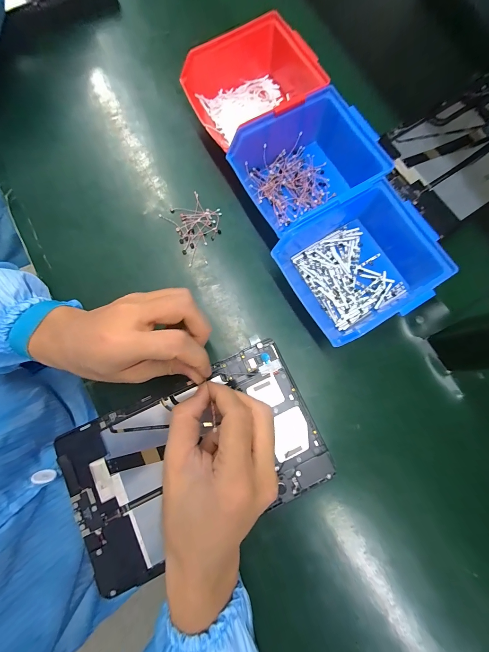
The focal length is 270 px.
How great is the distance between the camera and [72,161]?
1.134 feet

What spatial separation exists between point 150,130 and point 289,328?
31.9cm

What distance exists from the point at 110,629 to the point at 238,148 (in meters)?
1.46

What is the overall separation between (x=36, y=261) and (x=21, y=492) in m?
0.24

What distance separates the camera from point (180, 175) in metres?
0.35

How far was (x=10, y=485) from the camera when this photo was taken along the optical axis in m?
0.24

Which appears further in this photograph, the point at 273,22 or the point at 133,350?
the point at 273,22

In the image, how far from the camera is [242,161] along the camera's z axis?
31.7 centimetres

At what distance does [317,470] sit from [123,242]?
33.3cm

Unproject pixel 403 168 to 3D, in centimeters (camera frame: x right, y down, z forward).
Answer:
(19.6, -19.5, 33.6)

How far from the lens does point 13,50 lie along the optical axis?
0.39 meters

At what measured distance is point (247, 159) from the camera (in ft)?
1.05

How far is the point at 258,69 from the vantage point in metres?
0.35

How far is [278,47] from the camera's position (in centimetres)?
34.1

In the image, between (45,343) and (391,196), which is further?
(391,196)

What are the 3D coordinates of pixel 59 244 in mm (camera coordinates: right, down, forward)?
(-221, -98, 326)

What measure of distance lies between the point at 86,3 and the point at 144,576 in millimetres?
702

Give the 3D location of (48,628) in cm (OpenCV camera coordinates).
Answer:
(-15.3, 23.6, 21.3)

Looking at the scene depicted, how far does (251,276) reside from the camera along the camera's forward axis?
326 mm

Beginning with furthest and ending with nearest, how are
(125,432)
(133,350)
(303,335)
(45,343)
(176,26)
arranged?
1. (176,26)
2. (303,335)
3. (125,432)
4. (45,343)
5. (133,350)

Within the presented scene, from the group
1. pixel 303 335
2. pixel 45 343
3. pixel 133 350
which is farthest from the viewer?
pixel 303 335

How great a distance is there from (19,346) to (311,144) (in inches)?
15.40

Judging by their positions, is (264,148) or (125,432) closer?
(125,432)
